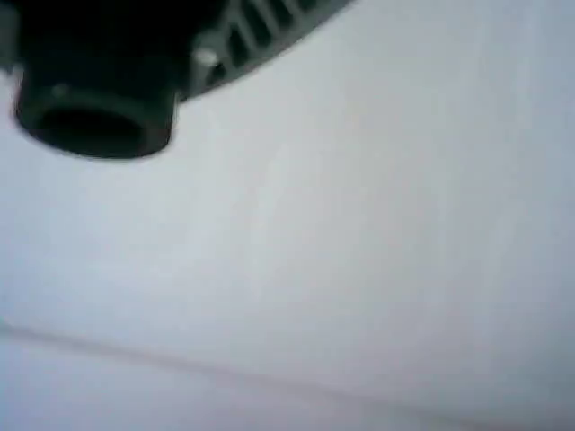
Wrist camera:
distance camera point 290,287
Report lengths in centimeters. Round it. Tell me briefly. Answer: Roughly 25 centimeters.
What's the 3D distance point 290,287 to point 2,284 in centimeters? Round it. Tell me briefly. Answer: Close to 18 centimeters.
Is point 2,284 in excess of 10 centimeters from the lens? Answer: Yes.
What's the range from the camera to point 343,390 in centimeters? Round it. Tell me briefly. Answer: Its depth is about 25 centimeters.
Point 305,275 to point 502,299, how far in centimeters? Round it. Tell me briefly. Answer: About 12 centimeters apart.
